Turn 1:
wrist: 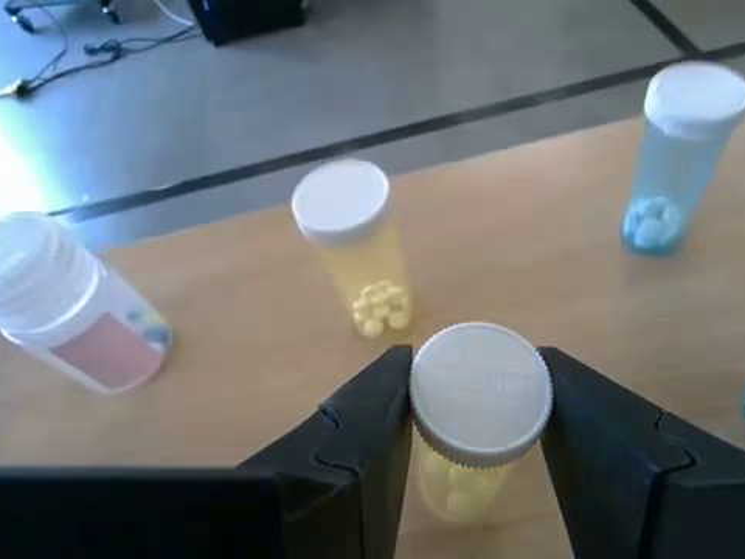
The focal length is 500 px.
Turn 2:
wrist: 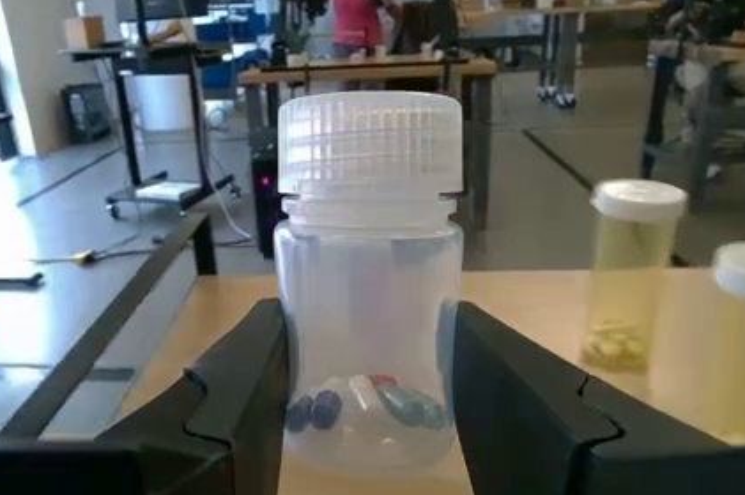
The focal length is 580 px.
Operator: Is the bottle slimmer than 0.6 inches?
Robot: no
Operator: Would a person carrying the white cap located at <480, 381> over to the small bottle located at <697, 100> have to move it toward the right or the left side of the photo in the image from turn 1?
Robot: right
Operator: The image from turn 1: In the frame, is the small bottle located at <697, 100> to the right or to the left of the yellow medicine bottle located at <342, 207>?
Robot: right
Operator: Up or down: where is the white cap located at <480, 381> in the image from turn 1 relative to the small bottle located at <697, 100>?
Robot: down
